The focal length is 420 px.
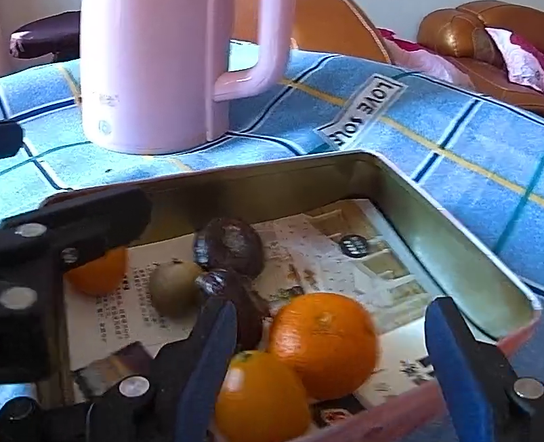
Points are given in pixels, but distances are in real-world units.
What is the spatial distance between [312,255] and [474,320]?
0.320 ft

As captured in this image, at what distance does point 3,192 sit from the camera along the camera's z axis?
260 mm

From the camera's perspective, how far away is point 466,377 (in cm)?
7.6

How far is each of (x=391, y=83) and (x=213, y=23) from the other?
0.547 ft

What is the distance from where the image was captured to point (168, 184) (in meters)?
0.209

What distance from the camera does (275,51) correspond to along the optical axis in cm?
28.3

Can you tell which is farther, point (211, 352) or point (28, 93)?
point (28, 93)

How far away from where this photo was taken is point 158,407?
0.245 ft

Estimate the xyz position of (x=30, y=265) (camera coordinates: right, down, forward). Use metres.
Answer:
(-0.058, 0.011, 0.087)

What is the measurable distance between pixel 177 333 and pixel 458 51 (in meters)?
2.240

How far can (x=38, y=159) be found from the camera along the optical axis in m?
0.295

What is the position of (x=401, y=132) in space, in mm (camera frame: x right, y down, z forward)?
(104, -71, 319)

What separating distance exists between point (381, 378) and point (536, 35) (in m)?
2.697

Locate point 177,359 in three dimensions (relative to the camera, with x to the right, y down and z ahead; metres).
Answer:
(-0.022, 0.031, 0.089)

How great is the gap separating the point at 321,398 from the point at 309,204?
0.135 m

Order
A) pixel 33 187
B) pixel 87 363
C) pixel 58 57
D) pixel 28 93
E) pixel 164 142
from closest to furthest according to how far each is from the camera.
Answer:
pixel 87 363
pixel 33 187
pixel 164 142
pixel 28 93
pixel 58 57

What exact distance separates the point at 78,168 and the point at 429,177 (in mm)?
267

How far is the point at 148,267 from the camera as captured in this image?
21.8cm

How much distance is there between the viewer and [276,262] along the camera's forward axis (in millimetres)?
230

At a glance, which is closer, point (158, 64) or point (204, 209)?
point (204, 209)

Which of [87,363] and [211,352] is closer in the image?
[211,352]

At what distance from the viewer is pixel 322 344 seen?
14.9cm

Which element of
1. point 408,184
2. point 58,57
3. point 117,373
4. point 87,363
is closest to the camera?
point 117,373
